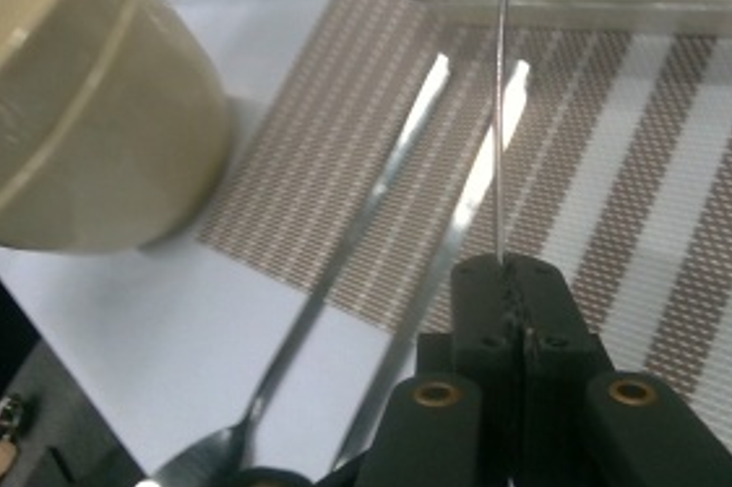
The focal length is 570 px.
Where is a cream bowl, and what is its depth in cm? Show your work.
Position in the image: (115, 180)
Edge pixels: (40, 249), (198, 45)
Size in pixels = √((198 - 40)² + (249 - 45)²) = 258 px
Actual size ≈ 9.6 cm
Depth = focal length · actual size / size in pixels = 570 · 9.6 / 258 = 21.2 cm
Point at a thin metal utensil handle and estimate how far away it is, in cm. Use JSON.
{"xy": [431, 92], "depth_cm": 19.1}
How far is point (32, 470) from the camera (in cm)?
140.2
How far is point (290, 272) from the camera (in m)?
0.193
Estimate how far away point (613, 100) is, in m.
0.151
